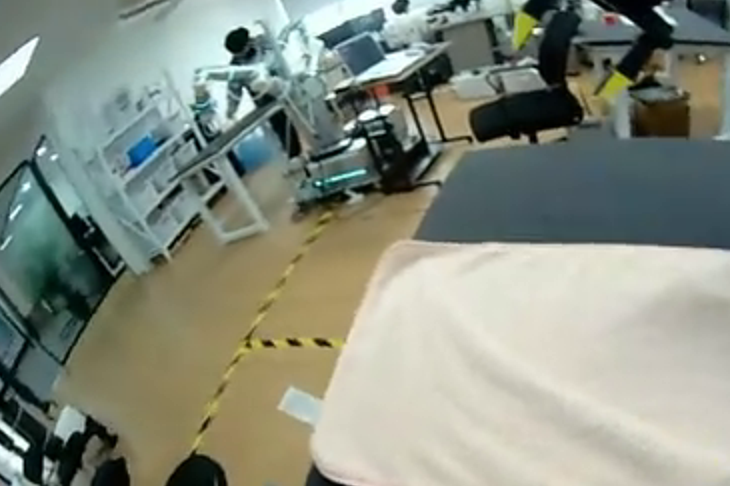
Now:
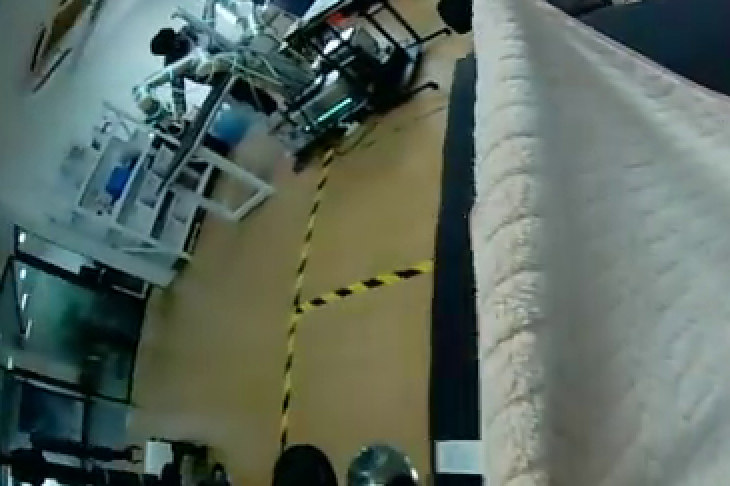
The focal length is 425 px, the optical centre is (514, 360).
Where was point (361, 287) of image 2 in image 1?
[310, 342]
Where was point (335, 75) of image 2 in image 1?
[361, 142]
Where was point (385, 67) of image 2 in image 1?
[405, 153]
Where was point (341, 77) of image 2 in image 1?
[365, 146]
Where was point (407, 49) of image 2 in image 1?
[430, 144]
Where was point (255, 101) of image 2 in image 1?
[285, 137]
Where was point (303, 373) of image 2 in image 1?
[230, 403]
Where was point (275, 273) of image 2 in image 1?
[239, 304]
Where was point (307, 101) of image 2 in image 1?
[328, 157]
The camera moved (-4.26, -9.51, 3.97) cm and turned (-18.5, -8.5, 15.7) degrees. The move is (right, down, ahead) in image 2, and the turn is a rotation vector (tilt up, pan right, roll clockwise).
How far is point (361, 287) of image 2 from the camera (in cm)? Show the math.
In image 1: (310, 342)
Lens distortion: too large to triangulate
Estimated depth ≈ 156.0 cm
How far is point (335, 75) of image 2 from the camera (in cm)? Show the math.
In image 1: (361, 142)
Lens distortion: too large to triangulate
Estimated depth ≈ 164.5 cm
